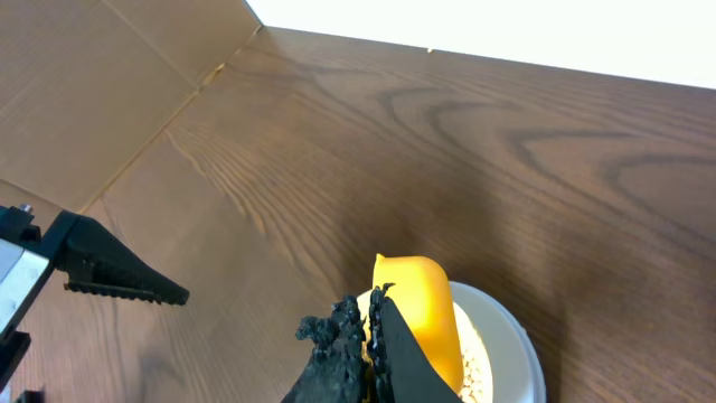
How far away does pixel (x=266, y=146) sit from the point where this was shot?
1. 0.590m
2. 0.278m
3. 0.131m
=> 1.
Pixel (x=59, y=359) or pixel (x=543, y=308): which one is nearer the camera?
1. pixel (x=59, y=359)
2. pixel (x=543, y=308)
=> 2.
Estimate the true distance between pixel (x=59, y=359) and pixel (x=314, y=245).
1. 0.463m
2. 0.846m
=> 1.
